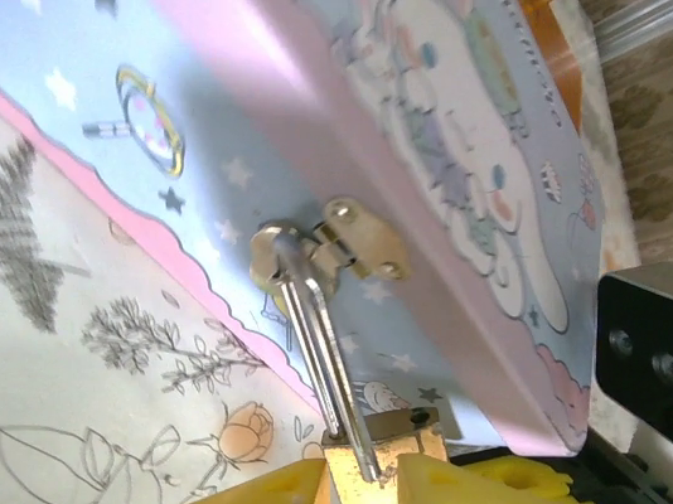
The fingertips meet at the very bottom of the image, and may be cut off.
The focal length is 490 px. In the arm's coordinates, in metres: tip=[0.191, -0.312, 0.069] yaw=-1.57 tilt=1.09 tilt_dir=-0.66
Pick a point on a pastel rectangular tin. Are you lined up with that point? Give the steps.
Pastel rectangular tin: pixel (477, 187)
Where the gripper would land if lowered straight down: (203, 478)
Gap right in the image ≈ 0.017 m
Gap up in the image ≈ 0.064 m
Image right, in the arm's axes = (cos(yaw), sin(yaw)) = (cos(-1.57), sin(-1.57)) = (0.001, -1.000)
Image up, in the arm's axes = (-sin(yaw), cos(yaw)) = (1.000, 0.001)
Move = gap right × image right + gap up × image up = 0.017 × (0.001, -1.000) + 0.064 × (1.000, 0.001) = (0.064, -0.017) m
Goal = tip + move = (0.191, -0.312) + (0.064, -0.017) = (0.255, -0.329) m
Distance to move = √(0.064² + (-0.017)²) = 0.066 m
Lined up (within 0.02 m)? 0.066 ≥ 0.02, so no
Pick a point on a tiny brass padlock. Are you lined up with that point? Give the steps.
Tiny brass padlock: pixel (400, 430)
Where the gripper would land if lowered straight down: (203, 478)
Gap right in the image ≈ 0.019 m
Gap up in the image ≈ 0.011 m
Image right, in the arm's axes = (cos(yaw), sin(yaw)) = (cos(-1.57), sin(-1.57)) = (0.001, -1.000)
Image up, in the arm's axes = (-sin(yaw), cos(yaw)) = (1.000, 0.001)
Move = gap right × image right + gap up × image up = 0.019 × (0.001, -1.000) + 0.011 × (1.000, 0.001) = (0.011, -0.019) m
Goal = tip + move = (0.191, -0.312) + (0.011, -0.019) = (0.202, -0.331) m
Distance to move = √(0.011² + (-0.019)²) = 0.022 m
Lined up (within 0.02 m)? 0.022 ≥ 0.02, so no
